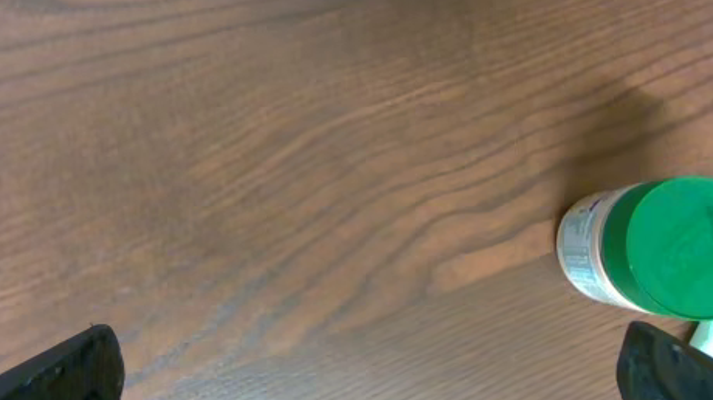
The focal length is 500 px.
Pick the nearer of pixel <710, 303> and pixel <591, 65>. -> pixel <710, 303>
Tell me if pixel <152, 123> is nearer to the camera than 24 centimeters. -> no
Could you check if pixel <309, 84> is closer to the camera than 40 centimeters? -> yes
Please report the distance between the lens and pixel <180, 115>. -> about 31.8 centimeters
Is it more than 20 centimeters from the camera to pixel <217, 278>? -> yes
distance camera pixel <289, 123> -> about 31.8 centimeters
